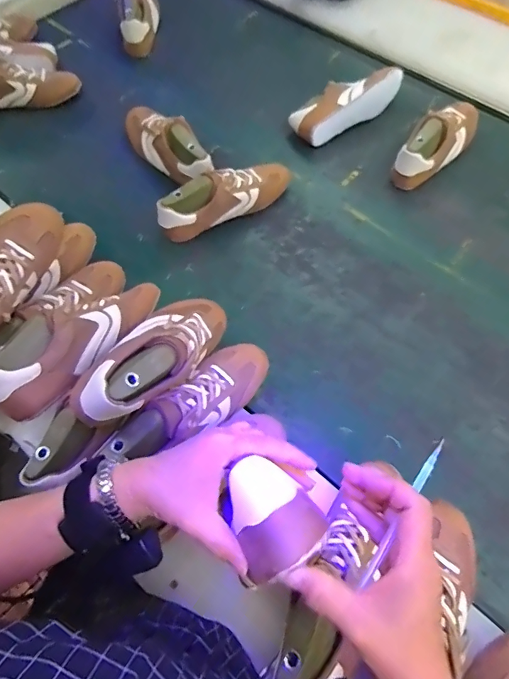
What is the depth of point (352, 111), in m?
0.886
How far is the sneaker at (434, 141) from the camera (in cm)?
87.4
